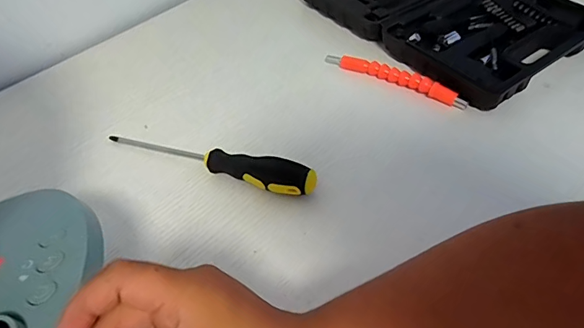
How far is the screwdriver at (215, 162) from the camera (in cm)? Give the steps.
Opposite edges: (110, 135), (315, 186)
True size parallel to the image plane ≈ 19.3 cm
Size in the image = √((315 - 110)² + (186 - 135)²) = 211 px
Focal length ≈ 430 px
Depth = focal length × true size / size in the image = 430 × 19.3 / 211 = 39.3 cm
